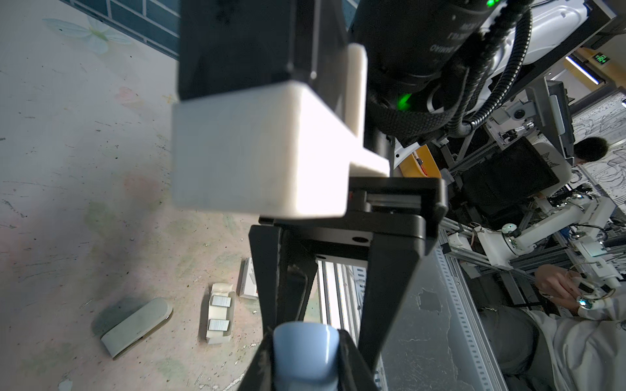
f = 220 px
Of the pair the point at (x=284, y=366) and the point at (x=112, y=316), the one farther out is the point at (x=112, y=316).
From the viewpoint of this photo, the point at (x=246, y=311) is 0.33 m away.
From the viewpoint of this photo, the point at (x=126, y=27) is 0.48 m away.
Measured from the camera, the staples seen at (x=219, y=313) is 0.31 m away.
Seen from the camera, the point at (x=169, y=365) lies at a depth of 0.26 m.
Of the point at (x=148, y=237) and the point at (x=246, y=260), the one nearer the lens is the point at (x=148, y=237).
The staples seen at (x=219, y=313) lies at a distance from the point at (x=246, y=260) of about 0.08 m.
